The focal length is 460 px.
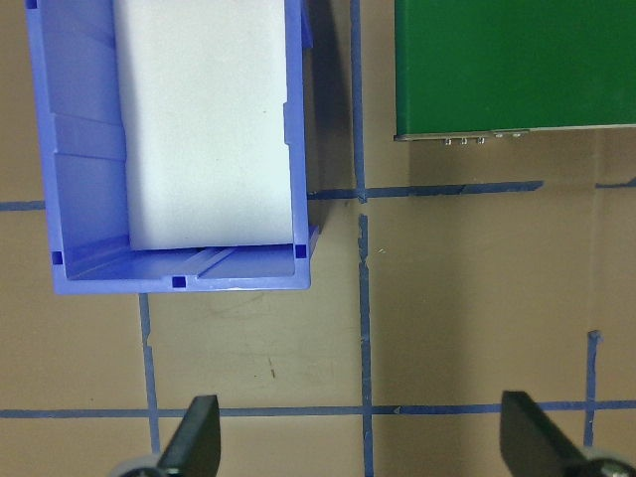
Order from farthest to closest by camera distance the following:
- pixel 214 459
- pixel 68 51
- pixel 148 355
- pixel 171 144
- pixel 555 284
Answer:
pixel 148 355 > pixel 555 284 > pixel 171 144 > pixel 68 51 > pixel 214 459

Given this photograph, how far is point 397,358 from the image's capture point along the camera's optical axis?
49.5 cm

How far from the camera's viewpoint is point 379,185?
1.548 ft

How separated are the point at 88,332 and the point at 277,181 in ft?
0.914

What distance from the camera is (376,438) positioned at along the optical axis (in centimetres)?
50.9

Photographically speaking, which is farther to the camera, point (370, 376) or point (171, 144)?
point (370, 376)

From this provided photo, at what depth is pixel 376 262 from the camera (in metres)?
0.483

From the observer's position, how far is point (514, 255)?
0.473 metres

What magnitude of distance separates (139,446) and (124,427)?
28 mm

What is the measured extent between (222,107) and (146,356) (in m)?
0.285

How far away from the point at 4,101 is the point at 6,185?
88 mm

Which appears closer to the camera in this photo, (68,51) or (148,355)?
(68,51)

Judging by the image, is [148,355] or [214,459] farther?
[148,355]

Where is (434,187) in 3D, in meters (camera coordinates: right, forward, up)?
(0.115, 0.469, 0.053)

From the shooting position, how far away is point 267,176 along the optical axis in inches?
17.45

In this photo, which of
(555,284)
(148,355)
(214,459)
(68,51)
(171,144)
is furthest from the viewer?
(148,355)

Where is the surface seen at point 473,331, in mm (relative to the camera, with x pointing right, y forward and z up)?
(160, 487, -98)

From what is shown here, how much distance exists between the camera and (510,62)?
0.383 metres

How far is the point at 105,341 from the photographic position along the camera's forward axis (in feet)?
1.682

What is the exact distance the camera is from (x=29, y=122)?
0.484m

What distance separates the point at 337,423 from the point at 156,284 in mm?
273

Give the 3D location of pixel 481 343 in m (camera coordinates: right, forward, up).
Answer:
(0.169, 0.488, -0.111)

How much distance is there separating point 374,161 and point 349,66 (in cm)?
9.7
